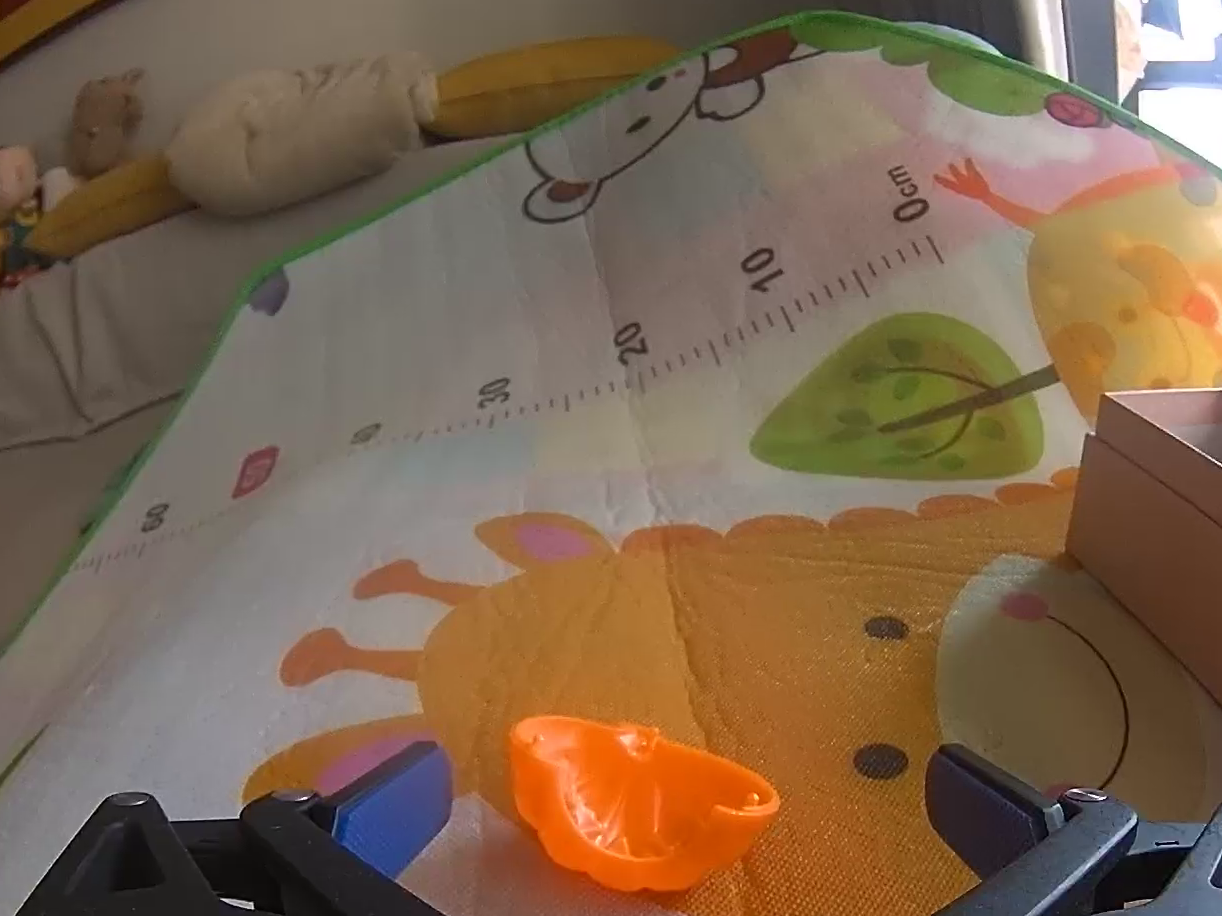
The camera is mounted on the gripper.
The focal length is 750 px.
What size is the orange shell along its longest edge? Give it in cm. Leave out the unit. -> 5.7
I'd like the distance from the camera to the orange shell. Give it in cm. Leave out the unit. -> 15.9
